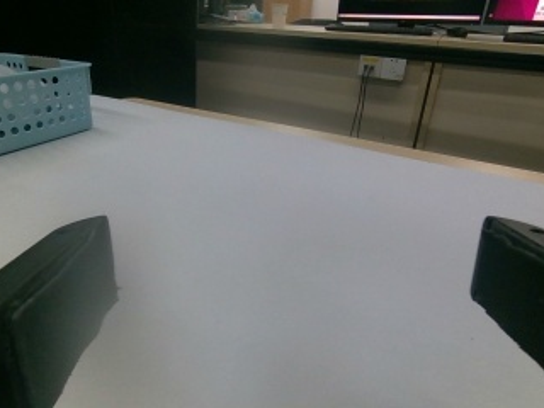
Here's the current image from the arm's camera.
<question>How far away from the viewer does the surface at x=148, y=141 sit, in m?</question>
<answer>0.453</answer>
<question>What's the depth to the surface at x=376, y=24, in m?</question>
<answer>1.666</answer>
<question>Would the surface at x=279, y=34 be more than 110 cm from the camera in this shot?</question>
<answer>Yep</answer>
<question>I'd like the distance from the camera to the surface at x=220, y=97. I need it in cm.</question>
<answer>176.5</answer>
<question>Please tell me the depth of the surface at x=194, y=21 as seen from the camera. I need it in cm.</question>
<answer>139.7</answer>
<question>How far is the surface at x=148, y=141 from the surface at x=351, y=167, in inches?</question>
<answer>9.7</answer>
